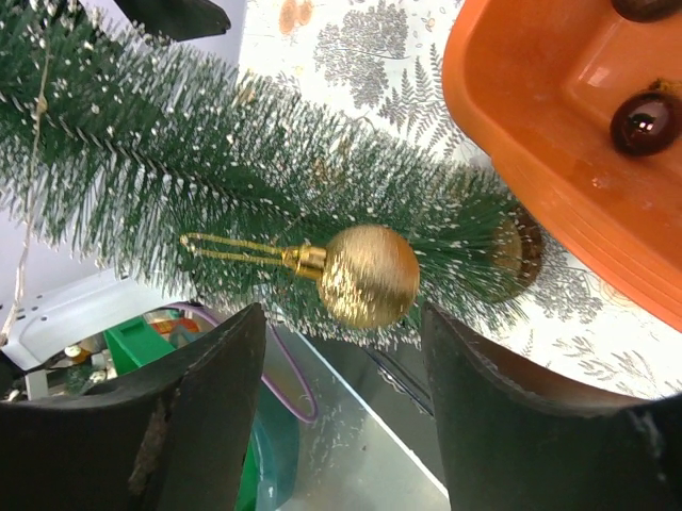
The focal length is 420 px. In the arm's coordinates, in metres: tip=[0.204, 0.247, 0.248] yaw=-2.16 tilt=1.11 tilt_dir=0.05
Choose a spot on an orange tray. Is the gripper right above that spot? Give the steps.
Orange tray: at (538, 71)
Where the gripper would land: (593, 270)
Offset right in the picture ≈ -0.018 m
Offset up in the picture ≈ 0.133 m
Picture right, in the arm's axes = (cos(yaw), sin(yaw)) = (cos(-2.16), sin(-2.16)) = (-0.556, -0.831)
Picture up, in the arm's axes = (-sin(yaw), cos(yaw)) = (0.831, -0.556)
Move = offset right · picture right + offset up · picture up = -0.018 · (-0.556, -0.831) + 0.133 · (0.831, -0.556) = (0.121, -0.059) m
New position = tip + move = (0.204, 0.247) + (0.121, -0.059) = (0.325, 0.188) m
Length of the move = √(0.121² + (-0.059)²) = 0.135 m
Lined up (within 0.02 m)? 0.135 ≥ 0.02, so no
